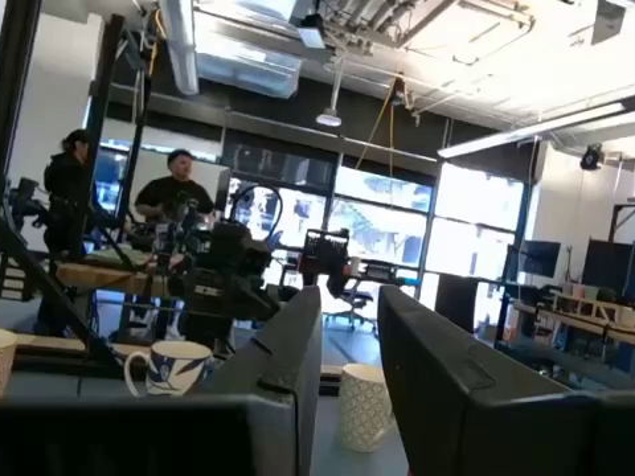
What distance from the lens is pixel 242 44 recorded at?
3.936 metres

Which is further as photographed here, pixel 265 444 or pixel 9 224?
pixel 9 224

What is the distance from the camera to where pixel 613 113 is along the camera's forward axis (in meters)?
3.127

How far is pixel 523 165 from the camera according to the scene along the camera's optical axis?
5.213 m

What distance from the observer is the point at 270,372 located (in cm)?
6.4

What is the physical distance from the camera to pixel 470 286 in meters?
4.955

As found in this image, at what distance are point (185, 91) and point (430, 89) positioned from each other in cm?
269.6

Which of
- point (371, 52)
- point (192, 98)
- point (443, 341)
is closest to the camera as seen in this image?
point (443, 341)

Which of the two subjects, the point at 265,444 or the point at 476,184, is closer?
the point at 265,444

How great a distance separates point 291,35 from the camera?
3.913 meters

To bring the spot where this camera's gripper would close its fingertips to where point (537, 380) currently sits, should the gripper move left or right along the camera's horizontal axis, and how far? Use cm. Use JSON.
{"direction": "right", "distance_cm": 2.1}

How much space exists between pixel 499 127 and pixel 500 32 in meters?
1.797

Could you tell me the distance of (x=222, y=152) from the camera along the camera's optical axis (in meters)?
4.919

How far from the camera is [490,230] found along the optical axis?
515.3 cm

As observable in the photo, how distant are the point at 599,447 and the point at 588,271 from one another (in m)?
4.993

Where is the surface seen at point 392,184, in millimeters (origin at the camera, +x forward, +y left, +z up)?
(5125, -890, 639)

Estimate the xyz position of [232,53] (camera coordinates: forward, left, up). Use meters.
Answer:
(4.153, 0.824, 1.786)

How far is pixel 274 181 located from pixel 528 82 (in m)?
2.818

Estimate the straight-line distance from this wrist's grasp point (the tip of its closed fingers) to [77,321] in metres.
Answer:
0.731

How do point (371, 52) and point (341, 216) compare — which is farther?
point (341, 216)

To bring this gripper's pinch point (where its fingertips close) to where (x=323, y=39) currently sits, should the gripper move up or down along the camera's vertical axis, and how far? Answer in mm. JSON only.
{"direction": "up", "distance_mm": 1725}

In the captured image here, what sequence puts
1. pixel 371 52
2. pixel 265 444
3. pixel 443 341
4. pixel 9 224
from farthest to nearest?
pixel 371 52
pixel 9 224
pixel 443 341
pixel 265 444

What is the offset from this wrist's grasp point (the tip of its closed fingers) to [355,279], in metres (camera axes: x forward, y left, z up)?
(4.780, -0.417, -0.451)

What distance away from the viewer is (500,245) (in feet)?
16.960

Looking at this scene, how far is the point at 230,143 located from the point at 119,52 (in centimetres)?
286.8

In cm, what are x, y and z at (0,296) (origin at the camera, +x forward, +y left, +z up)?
(175.0, 129.4, -24.0)

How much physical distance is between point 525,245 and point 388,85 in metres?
2.354
